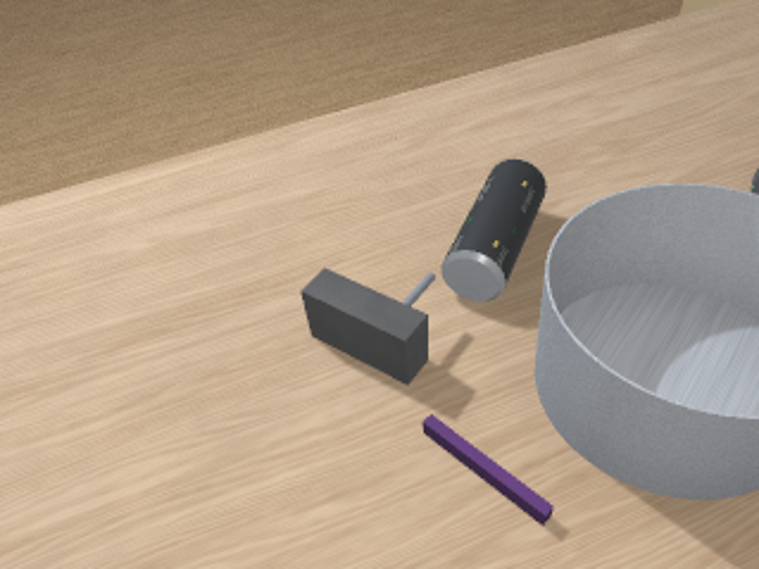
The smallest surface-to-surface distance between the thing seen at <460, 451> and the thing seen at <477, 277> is 12.1 cm.
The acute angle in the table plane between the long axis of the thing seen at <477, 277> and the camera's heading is 28 deg.
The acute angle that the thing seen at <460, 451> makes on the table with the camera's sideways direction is 45 deg.
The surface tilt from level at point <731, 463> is 87 deg.
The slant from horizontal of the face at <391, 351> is 90 deg.
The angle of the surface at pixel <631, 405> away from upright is 2 deg.
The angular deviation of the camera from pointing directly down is 45 deg.
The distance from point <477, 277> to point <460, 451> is 14.7 cm.
